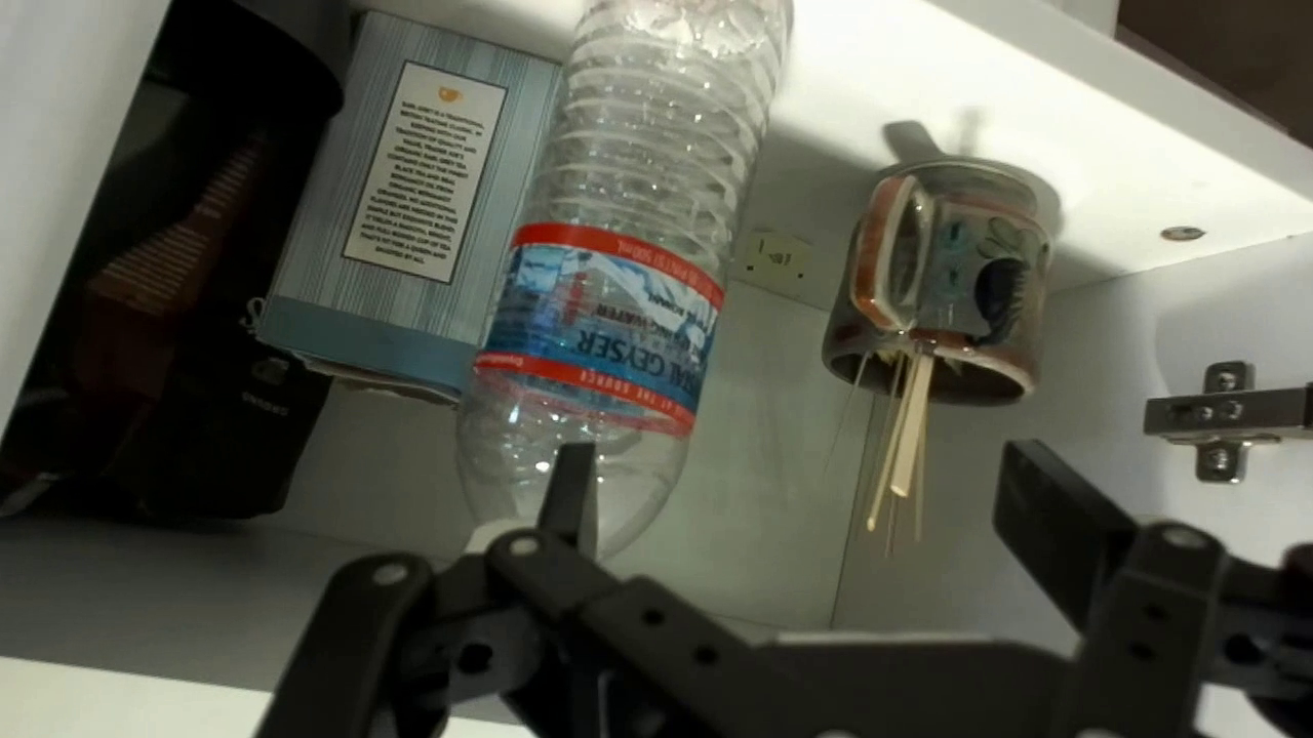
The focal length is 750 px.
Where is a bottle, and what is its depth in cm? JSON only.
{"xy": [647, 153], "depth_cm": 19.9}
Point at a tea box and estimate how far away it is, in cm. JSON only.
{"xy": [421, 183], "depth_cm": 27.3}
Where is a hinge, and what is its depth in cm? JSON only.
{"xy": [1226, 420], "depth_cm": 27.9}
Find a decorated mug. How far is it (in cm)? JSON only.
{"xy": [985, 265], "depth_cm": 26.5}
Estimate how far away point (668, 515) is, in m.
0.455
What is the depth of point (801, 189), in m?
0.338
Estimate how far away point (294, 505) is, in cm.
38.7
